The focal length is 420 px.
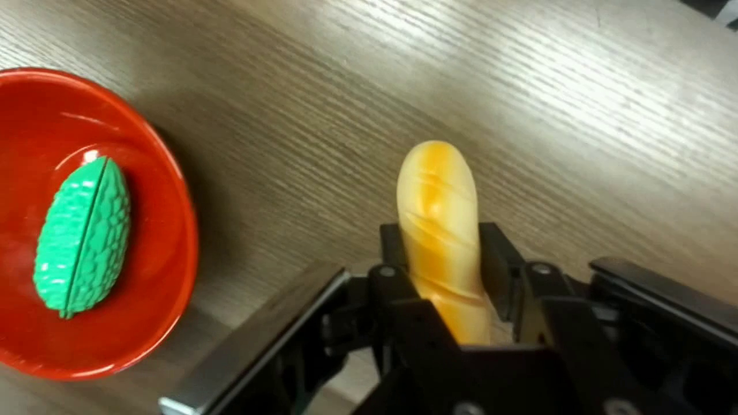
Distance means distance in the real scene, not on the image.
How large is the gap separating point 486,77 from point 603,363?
0.179 m

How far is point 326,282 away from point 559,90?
176 mm

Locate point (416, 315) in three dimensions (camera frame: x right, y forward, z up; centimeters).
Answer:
(1.1, 10.1, -2.5)

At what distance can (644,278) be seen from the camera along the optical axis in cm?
11.9

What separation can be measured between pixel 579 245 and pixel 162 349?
0.867 feet

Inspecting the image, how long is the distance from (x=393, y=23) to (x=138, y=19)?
0.147 m

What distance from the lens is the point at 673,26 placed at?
216 millimetres

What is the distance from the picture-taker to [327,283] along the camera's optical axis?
0.120m

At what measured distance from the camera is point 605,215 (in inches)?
9.17

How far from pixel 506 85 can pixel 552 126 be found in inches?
1.31

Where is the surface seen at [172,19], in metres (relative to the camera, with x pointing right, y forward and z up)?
(-0.114, 0.242, 0.109)

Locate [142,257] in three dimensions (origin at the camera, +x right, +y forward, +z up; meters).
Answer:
(-0.140, 0.258, -0.030)

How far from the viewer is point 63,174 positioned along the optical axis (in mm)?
257

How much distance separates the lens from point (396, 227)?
0.170m

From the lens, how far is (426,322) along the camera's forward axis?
9.8cm

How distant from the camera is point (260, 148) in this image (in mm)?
248

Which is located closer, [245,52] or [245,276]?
[245,52]

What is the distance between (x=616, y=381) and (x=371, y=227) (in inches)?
7.01

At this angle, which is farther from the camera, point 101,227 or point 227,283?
point 227,283

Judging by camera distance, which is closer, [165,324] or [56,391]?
[165,324]

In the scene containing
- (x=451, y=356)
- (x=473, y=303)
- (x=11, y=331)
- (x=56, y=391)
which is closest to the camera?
(x=451, y=356)

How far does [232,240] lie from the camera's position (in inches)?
10.17

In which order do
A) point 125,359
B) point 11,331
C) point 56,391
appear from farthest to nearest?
point 56,391 > point 11,331 > point 125,359
